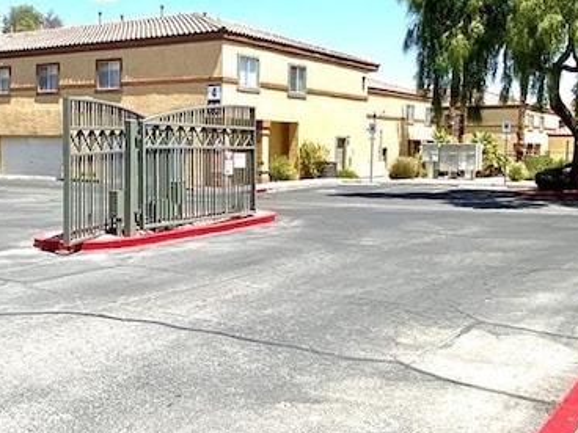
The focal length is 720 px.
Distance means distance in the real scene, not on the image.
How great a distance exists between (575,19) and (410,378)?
19914 millimetres

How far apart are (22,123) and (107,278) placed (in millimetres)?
29423

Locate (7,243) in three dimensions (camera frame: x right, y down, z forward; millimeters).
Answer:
(-5013, 494, 12488)

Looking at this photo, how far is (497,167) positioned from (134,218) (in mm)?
38246

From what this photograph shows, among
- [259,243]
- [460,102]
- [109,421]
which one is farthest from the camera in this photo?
[460,102]

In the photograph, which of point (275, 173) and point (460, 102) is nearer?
point (460, 102)

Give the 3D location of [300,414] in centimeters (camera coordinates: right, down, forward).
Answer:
(7, 131, 484)

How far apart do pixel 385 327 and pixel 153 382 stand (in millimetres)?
2668

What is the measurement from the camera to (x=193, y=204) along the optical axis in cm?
1474

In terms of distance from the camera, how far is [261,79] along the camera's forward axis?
32.5m

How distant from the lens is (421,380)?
222 inches

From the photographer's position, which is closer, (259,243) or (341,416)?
(341,416)

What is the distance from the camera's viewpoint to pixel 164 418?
4.67m

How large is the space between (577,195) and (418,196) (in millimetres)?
5589

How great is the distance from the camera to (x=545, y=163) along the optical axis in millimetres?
46863

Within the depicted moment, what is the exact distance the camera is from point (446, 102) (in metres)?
28.8

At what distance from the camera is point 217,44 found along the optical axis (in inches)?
1175

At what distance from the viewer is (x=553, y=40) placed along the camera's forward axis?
74.4ft

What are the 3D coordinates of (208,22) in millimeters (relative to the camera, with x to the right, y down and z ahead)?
(-3616, -8668, 31798)

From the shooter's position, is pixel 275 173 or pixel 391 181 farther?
pixel 391 181

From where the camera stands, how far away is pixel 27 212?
1866cm

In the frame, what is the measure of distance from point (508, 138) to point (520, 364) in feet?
182

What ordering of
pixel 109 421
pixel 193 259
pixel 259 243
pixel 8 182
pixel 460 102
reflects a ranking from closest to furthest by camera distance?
pixel 109 421, pixel 193 259, pixel 259 243, pixel 460 102, pixel 8 182
